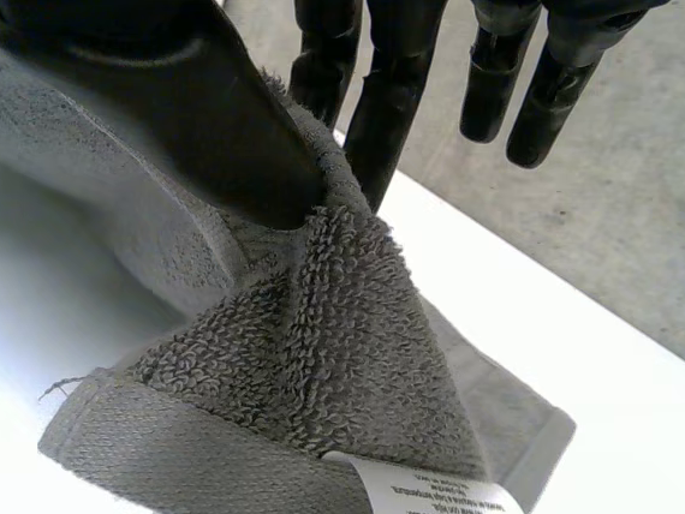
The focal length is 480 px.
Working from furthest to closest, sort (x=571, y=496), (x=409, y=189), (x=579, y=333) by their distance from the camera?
(x=409, y=189) > (x=579, y=333) > (x=571, y=496)

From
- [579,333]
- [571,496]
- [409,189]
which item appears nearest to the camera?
[571,496]

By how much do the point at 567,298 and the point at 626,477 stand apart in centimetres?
26.4

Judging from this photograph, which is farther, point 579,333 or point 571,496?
point 579,333

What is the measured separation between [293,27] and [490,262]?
581mm

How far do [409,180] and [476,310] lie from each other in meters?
0.318

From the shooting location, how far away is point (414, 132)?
0.769m

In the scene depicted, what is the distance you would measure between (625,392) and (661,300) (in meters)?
0.174

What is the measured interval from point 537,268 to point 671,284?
158 millimetres

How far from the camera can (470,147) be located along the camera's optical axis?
718 mm

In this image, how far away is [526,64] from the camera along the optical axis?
65.3cm

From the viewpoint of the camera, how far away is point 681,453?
0.443m

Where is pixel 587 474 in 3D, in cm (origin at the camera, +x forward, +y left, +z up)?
(38.4, -20.1, -18.0)

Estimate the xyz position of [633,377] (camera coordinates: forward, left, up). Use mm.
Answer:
(518, -322, -134)

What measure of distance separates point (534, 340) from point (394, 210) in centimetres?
24.9

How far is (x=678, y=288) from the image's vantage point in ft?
1.921

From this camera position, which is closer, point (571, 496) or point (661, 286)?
point (571, 496)

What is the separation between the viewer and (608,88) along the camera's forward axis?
0.597 m

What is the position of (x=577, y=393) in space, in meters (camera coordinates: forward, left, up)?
(0.463, -0.232, -0.135)

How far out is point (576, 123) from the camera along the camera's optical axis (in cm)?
62.6

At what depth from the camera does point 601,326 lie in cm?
58.9

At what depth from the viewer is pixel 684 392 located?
0.530 metres

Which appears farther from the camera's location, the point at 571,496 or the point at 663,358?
the point at 663,358
